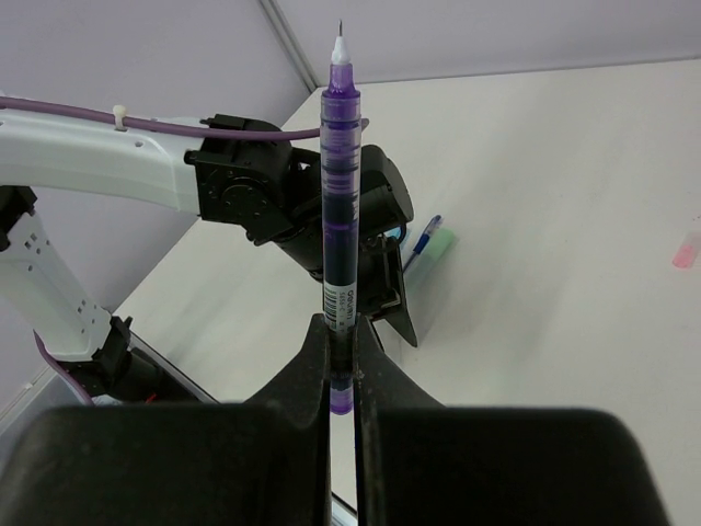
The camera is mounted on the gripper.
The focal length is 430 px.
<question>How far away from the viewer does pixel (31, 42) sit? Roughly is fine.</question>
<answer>around 0.68 m</answer>
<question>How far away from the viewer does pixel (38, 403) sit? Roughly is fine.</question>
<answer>around 0.74 m</answer>
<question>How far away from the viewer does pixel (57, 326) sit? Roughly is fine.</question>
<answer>around 0.47 m</answer>
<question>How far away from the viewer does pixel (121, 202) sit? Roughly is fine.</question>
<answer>around 0.83 m</answer>
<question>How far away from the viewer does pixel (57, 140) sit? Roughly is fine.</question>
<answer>around 0.29 m</answer>
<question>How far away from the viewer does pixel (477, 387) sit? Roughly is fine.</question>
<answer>around 0.43 m</answer>
